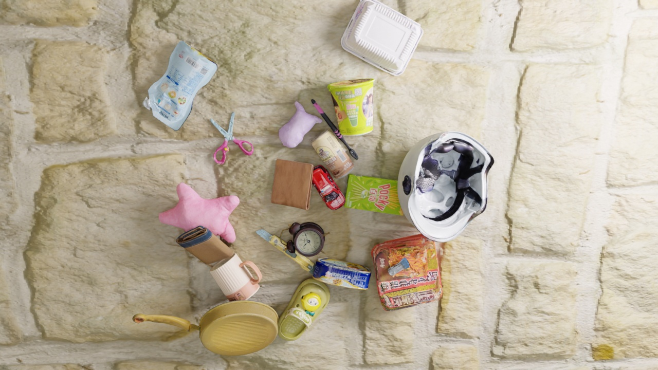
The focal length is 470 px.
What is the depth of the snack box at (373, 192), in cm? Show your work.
Edges: (344, 204), (403, 212)
Actual span parallel to the image plane: about 15.2 cm
Apparent span = sqrt((403 - 344)^2 + (212 - 204)^2) = 60 px
Depth = focal length * actual span / apparent span = 470 * 15.2 / 60 = 119.1 cm
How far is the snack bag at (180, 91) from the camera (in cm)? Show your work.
Edges: (200, 52), (157, 119)
Actual span parallel to the image plane: about 18.8 cm
Apparent span = sqrt((200 - 157)^2 + (119 - 52)^2) = 80 px
Depth = focal length * actual span / apparent span = 470 * 18.8 / 80 = 110.5 cm
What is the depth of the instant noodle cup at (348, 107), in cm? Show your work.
Edges: (351, 79), (351, 135)
Actual span parallel to the image plane: about 13.3 cm
Apparent span = 135 - 79 = 56 px
Depth = focal length * actual span / apparent span = 470 * 13.3 / 56 = 111.6 cm
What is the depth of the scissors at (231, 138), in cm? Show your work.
Edges: (210, 119), (224, 163)
Actual span parallel to the image plane: about 11.4 cm
Apparent span = sqrt((224 - 210)^2 + (163 - 119)^2) = 46 px
Depth = focal length * actual span / apparent span = 470 * 11.4 / 46 = 116.5 cm
